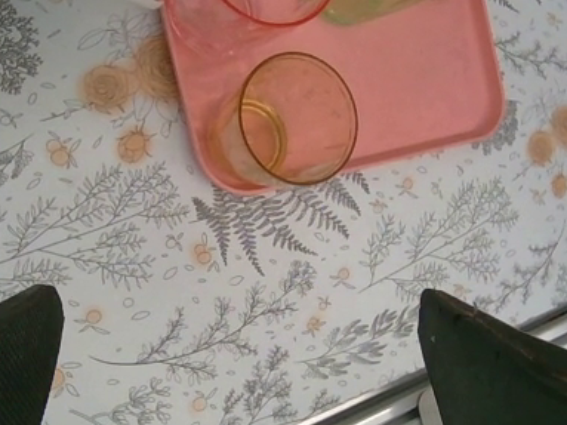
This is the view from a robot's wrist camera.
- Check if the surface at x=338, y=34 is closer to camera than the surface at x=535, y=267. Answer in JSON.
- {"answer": true}
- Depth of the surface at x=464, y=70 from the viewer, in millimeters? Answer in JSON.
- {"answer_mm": 480}
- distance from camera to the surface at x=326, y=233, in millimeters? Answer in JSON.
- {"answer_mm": 417}
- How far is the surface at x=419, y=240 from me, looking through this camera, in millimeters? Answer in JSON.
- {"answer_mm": 454}
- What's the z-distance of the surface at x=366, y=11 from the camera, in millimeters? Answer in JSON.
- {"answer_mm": 392}
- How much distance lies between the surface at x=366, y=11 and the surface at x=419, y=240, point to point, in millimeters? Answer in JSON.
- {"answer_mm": 174}
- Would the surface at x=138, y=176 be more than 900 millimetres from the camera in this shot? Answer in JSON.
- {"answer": false}
